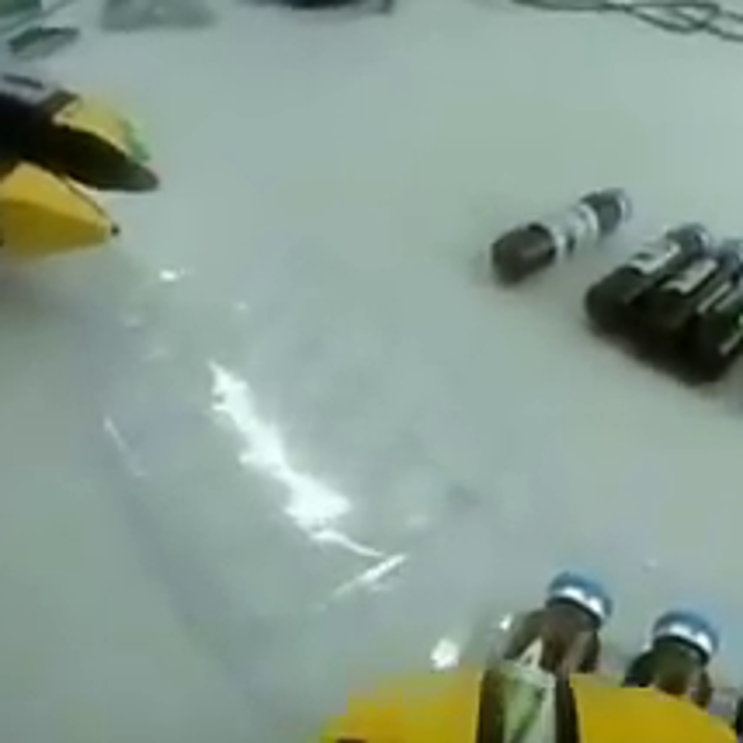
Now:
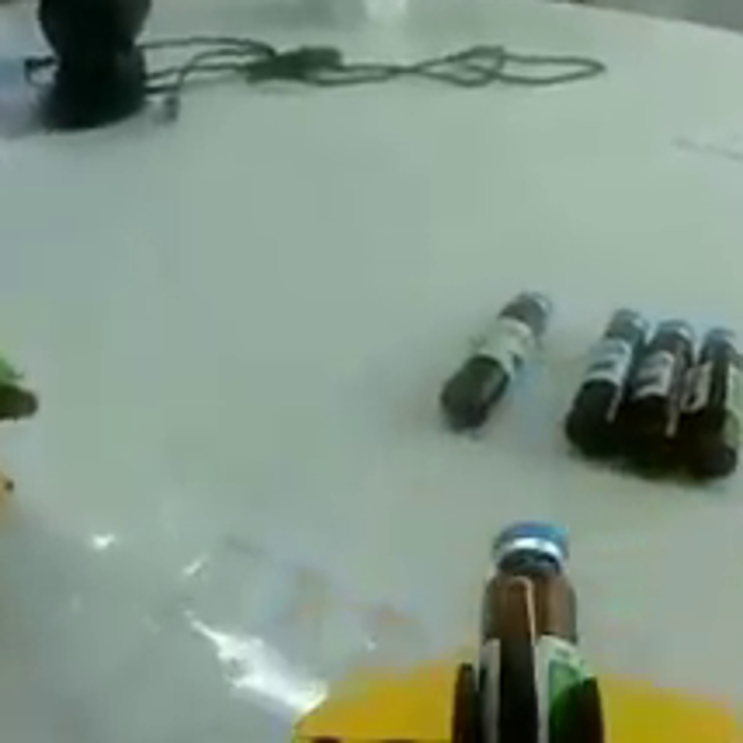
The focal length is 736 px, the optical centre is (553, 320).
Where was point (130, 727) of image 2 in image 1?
[124, 422]
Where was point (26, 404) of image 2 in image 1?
[149, 181]
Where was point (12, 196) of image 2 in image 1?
[221, 49]
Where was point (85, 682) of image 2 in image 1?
[110, 385]
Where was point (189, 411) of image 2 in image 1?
[291, 224]
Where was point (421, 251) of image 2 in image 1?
[552, 148]
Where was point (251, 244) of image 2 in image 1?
[406, 117]
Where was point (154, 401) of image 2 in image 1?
[268, 212]
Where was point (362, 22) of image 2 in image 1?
out of view
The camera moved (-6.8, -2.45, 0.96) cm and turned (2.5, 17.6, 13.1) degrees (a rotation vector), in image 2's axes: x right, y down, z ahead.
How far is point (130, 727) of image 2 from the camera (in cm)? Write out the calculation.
Same point in image 1: (124, 422)
Lens distortion: too large to triangulate
Depth: about 13.4 cm
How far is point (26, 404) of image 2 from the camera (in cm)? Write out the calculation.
Same point in image 1: (149, 181)
Lens distortion: too large to triangulate
Depth: about 17.0 cm
